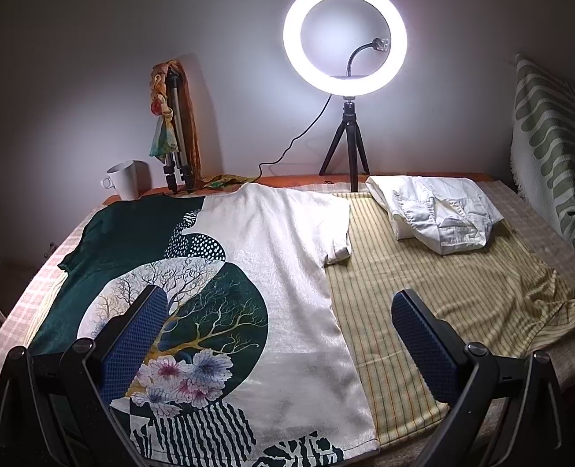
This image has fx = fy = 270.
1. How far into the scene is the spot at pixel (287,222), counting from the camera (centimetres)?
roughly 49.9 centimetres
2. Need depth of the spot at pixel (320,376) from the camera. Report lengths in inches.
roughly 10.1 inches
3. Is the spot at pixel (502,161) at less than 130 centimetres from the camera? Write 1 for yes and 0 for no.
1
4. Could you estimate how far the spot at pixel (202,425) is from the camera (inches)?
roughly 8.4 inches
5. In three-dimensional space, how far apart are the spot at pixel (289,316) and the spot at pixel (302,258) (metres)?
roughly 0.104 metres
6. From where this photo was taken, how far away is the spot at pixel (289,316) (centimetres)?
roughly 32.9 centimetres
